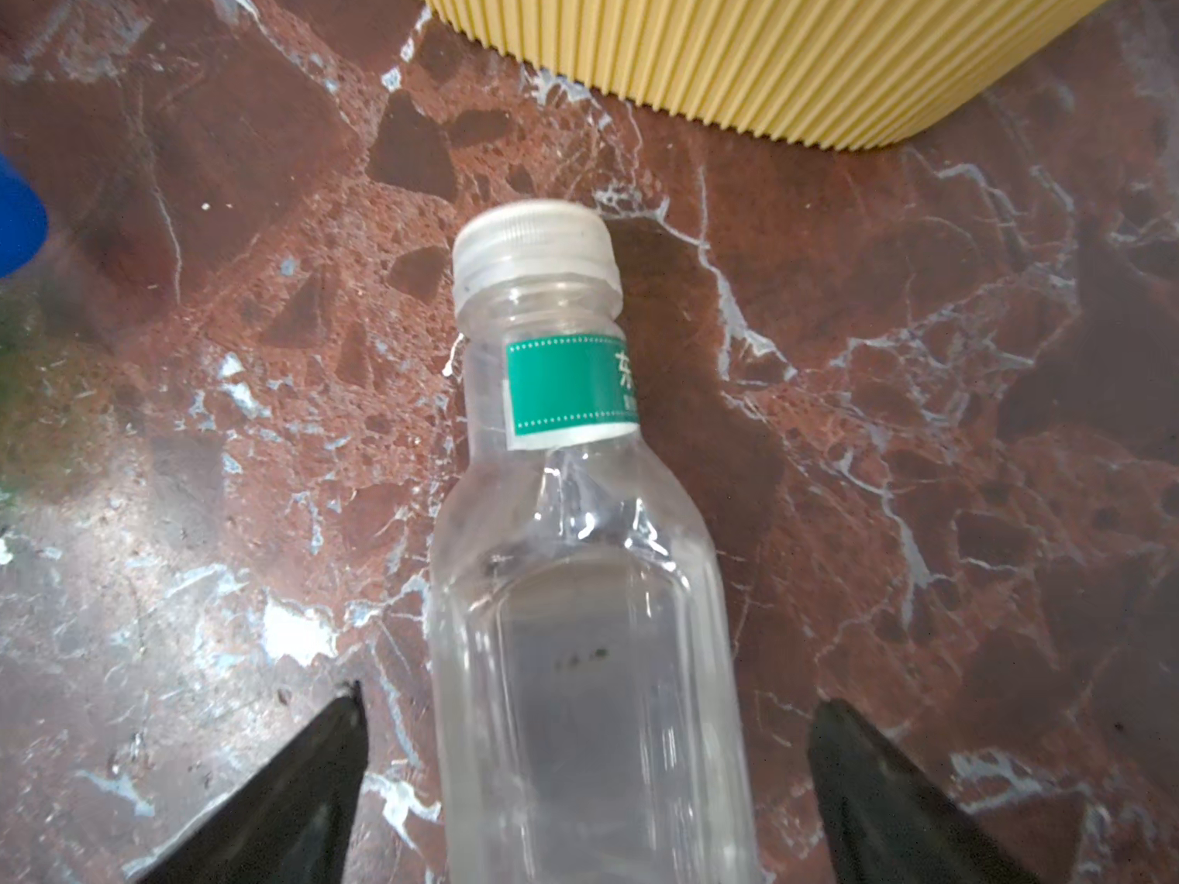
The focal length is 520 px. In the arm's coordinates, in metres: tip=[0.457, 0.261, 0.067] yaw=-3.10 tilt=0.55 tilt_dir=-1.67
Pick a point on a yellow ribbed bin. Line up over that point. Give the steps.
Yellow ribbed bin: pixel (820, 49)
Where the gripper would land: (575, 722)
Error right in the picture ≈ 0.058 m
Error up in the picture ≈ 0.132 m
Picture right, in the arm's axes = (cos(yaw), sin(yaw)) = (cos(-3.10), sin(-3.10)) = (-0.999, -0.042)
Picture up, in the arm's axes = (-sin(yaw), cos(yaw)) = (0.042, -0.999)
Move = error right × picture right + error up × picture up = 0.058 × (-0.999, -0.042) + 0.132 × (0.042, -0.999) = (-0.052, -0.134) m
Goal = tip + move = (0.457, 0.261) + (-0.052, -0.134) = (0.405, 0.127) m
Distance to move = √((-0.052)² + (-0.134)²) = 0.144 m
Already lined up (within 0.02 m)? 0.144 ≥ 0.02, so no
